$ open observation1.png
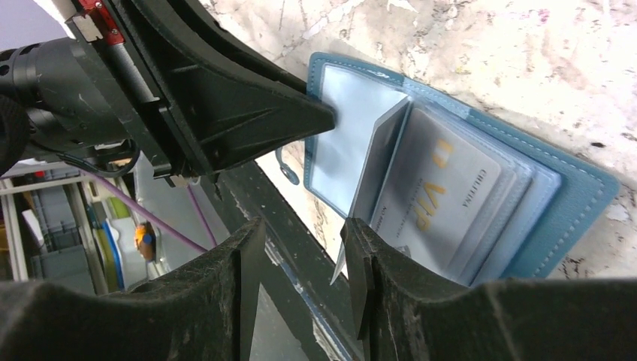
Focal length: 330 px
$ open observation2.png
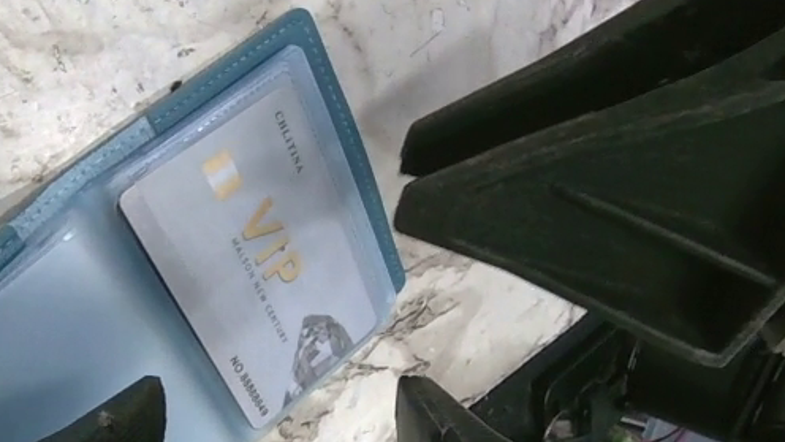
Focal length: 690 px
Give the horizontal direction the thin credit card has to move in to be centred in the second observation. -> Right.
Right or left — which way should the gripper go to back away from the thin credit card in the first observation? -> Left.
